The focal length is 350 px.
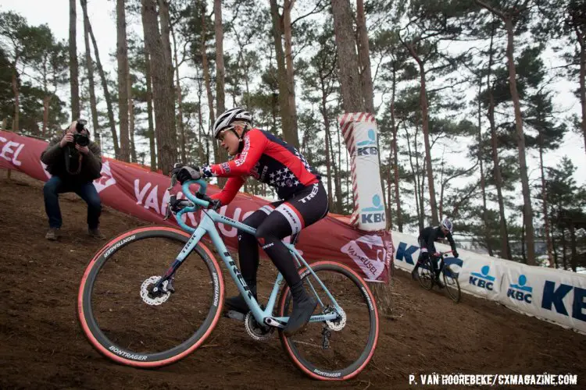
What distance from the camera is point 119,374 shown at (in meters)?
2.24

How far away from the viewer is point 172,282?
267 centimetres

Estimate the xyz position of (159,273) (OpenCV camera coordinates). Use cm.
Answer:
(-104, 61, 271)

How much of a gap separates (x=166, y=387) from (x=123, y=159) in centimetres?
1416

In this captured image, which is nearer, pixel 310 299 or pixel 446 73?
pixel 310 299

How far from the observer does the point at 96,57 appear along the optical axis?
22.4 meters

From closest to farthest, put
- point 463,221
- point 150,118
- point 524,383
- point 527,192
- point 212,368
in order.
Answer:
1. point 212,368
2. point 524,383
3. point 527,192
4. point 150,118
5. point 463,221

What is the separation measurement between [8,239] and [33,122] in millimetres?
32673

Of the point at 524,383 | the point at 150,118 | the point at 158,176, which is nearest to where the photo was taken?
the point at 524,383

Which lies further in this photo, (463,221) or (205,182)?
(463,221)

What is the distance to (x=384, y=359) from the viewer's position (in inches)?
150

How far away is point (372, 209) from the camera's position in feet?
16.5

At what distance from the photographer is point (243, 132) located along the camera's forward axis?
307 centimetres

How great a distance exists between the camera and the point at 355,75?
5.60 metres

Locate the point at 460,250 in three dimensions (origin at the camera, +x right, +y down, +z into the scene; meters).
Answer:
(6.39, 2.13, 13.21)

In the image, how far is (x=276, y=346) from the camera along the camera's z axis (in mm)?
3441

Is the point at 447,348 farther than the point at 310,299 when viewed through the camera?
Yes

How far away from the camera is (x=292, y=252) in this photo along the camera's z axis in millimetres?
3176

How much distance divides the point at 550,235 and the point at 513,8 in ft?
72.2

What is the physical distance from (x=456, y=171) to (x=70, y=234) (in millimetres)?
38558

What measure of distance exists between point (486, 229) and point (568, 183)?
8263 millimetres

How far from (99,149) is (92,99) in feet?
57.2

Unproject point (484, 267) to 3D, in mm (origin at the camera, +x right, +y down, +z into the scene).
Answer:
(6552, 2479, 11883)
